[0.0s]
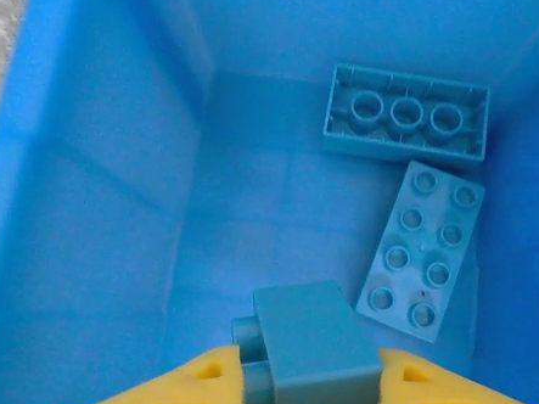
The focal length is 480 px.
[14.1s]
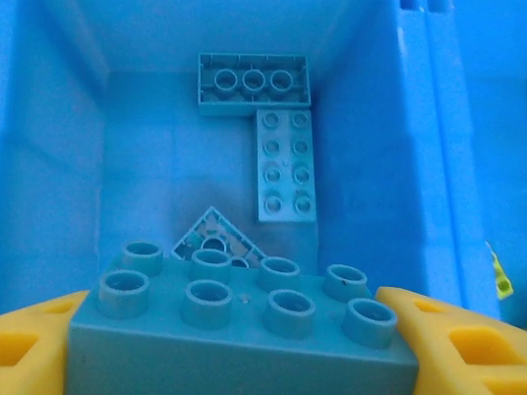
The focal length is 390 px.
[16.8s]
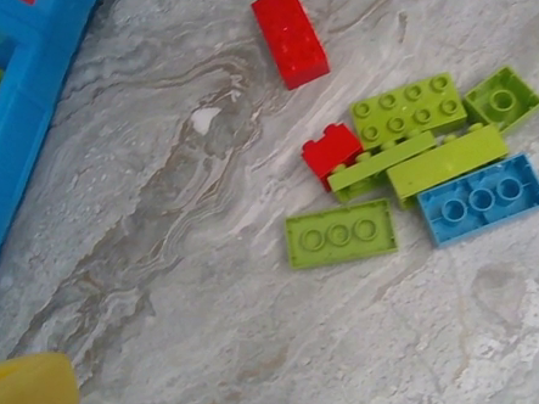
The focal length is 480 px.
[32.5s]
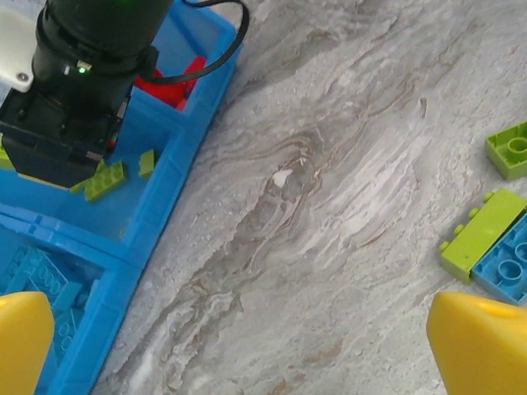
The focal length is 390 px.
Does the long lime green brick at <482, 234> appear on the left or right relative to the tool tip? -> right
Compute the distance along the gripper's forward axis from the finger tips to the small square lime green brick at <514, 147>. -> approximately 20.1 centimeters
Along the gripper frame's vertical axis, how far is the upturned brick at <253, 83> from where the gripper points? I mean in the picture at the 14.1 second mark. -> 2.0 centimeters up
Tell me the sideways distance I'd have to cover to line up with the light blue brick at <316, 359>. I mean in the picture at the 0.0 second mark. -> 0.1 centimeters to the right
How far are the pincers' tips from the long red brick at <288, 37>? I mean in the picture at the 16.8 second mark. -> approximately 26.3 centimeters
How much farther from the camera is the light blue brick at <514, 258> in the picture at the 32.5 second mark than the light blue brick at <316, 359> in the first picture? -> 16.7 centimeters
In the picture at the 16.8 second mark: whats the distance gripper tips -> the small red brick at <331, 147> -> approximately 19.5 centimeters
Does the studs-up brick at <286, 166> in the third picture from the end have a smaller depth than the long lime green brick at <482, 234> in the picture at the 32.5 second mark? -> yes
